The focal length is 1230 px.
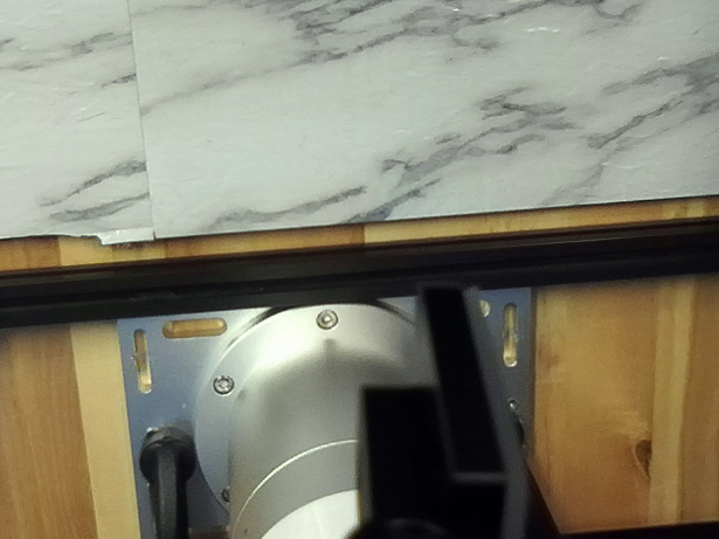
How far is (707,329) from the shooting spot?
22.79 inches

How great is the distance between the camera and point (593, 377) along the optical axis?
1.907 feet

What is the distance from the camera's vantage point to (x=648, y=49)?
1.736ft

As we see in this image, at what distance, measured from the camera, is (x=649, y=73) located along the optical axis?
532 mm

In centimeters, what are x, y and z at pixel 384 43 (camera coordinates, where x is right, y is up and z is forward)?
(1.0, 9.3, 51.5)

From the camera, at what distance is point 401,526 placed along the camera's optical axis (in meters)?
0.109

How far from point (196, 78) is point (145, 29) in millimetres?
29

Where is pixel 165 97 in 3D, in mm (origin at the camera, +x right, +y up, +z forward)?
(-81, 71, 512)

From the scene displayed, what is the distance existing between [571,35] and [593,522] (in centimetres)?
23.7

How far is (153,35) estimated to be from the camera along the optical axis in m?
0.503

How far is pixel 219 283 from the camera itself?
0.535 meters

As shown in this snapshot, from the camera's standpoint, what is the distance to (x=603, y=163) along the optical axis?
0.543m

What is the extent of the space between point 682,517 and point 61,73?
362mm

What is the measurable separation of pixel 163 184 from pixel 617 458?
0.254 meters

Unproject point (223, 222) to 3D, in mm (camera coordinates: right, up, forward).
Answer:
(-59, 20, 533)

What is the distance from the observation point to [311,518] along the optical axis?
0.394 meters
